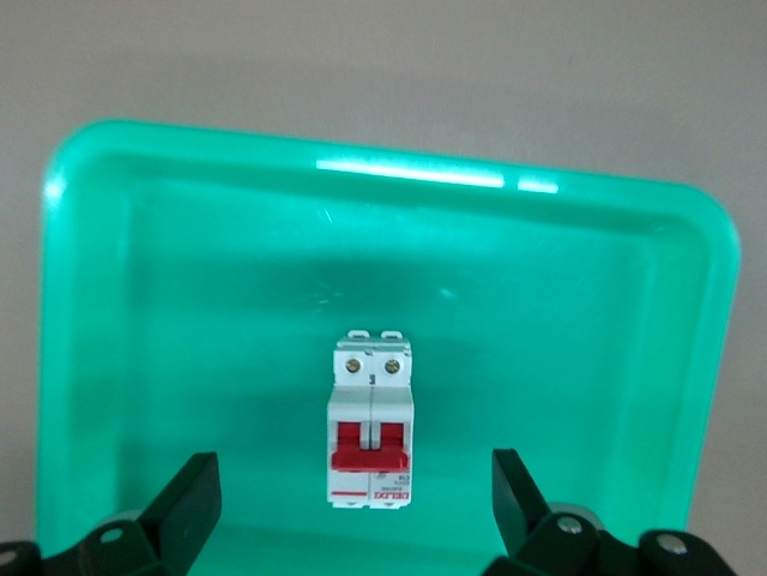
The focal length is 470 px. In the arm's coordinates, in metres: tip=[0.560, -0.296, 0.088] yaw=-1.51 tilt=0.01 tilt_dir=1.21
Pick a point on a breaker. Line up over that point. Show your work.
Breaker: at (372, 420)
Where the gripper would land: (360, 423)
Offset right in the image ≈ 0.005 m
Offset up in the image ≈ 0.002 m
Image right, in the arm's axes = (cos(yaw), sin(yaw)) = (cos(-1.51), sin(-1.51)) = (0.061, -0.998)
Image up, in the arm's axes = (-sin(yaw), cos(yaw)) = (0.998, 0.061)
Move = offset right × image right + offset up × image up = 0.005 × (0.061, -0.998) + 0.002 × (0.998, 0.061) = (0.002, -0.005) m
Goal = tip + move = (0.560, -0.296) + (0.002, -0.005) = (0.562, -0.301) m
Length of the move = √(0.002² + (-0.005)²) = 0.005 m
Already lined up (within 0.02 m)? 0.005 < 0.02, so yes
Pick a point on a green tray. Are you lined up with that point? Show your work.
Green tray: at (121, 300)
Where the gripper would land: (360, 423)
Offset right in the image ≈ -0.132 m
Offset up in the image ≈ 0.046 m
Image right, in the arm's axes = (cos(yaw), sin(yaw)) = (cos(-1.51), sin(-1.51)) = (0.061, -0.998)
Image up, in the arm's axes = (-sin(yaw), cos(yaw)) = (0.998, 0.061)
Move = offset right × image right + offset up × image up = -0.132 × (0.061, -0.998) + 0.046 × (0.998, 0.061) = (0.038, 0.135) m
Goal = tip + move = (0.560, -0.296) + (0.038, 0.135) = (0.598, -0.161) m
Length of the move = √(0.038² + 0.135²) = 0.140 m
Lined up (within 0.02 m)? 0.140 ≥ 0.02, so no
